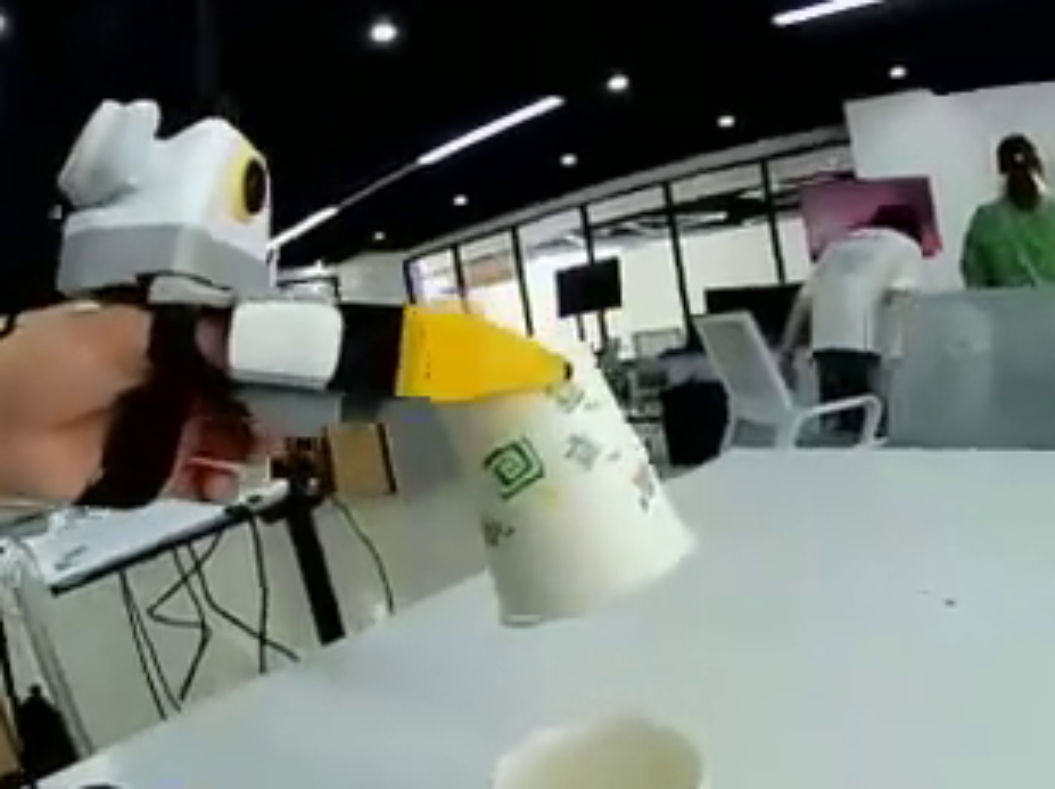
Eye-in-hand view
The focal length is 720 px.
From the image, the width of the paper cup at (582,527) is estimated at 56 millimeters.
